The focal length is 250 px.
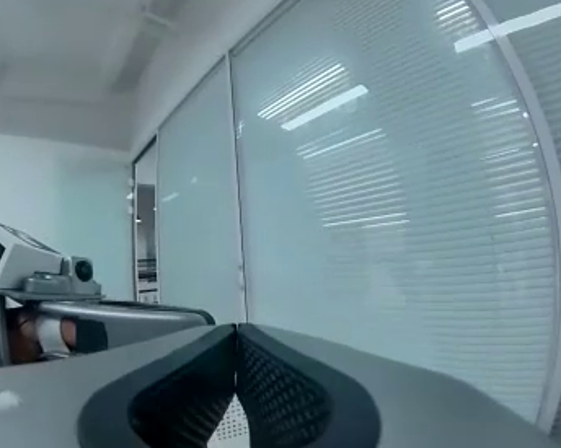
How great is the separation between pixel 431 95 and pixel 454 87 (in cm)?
6.8

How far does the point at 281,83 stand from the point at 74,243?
8.762 feet

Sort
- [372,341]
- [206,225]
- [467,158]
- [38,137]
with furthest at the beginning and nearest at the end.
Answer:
[38,137] → [206,225] → [372,341] → [467,158]

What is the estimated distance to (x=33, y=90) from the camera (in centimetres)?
177.5

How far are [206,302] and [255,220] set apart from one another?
0.63m

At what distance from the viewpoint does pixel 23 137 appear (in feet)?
5.71

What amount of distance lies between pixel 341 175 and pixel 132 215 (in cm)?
269.7

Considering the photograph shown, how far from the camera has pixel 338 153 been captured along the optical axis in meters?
0.83

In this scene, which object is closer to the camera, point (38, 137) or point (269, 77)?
point (269, 77)

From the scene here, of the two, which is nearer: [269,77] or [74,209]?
[269,77]

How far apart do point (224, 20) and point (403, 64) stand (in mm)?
1272

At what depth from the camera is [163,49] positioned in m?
1.98

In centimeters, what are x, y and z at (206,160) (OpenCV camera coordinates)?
(-44.0, -38.2, 139.8)

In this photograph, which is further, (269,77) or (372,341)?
(269,77)

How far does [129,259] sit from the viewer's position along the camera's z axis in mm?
2604

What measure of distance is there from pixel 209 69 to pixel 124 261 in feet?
7.72

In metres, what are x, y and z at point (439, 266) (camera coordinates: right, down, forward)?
(0.431, 0.117, 0.624)

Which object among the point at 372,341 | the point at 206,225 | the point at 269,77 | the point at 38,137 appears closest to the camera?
the point at 372,341

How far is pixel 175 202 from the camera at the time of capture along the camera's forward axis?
1696 millimetres

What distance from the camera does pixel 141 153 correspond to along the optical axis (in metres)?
2.44

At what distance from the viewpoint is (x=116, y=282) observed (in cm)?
247.1

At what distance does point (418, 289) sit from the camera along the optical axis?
0.66 metres

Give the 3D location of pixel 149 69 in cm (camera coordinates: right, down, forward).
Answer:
(-146.1, -178.0, 225.7)
